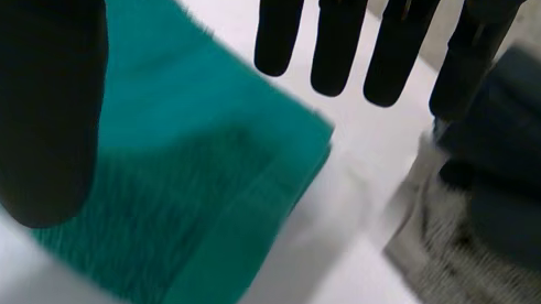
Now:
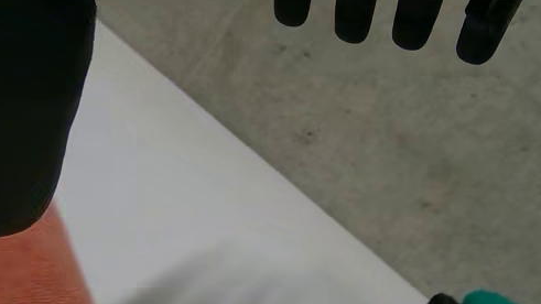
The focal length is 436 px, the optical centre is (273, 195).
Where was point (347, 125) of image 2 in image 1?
out of view
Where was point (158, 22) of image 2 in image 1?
out of view
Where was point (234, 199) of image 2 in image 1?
out of view
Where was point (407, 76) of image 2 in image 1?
out of view
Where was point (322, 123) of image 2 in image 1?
out of view
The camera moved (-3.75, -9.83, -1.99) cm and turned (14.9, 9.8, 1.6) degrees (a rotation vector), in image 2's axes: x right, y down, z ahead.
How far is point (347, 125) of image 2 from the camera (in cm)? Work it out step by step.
Match in image 1: out of view, so can't triangulate
Depth by eye ≈ 64.3 cm
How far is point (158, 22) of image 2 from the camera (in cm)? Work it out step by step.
Match in image 1: out of view, so can't triangulate
Depth by eye ≈ 70.3 cm
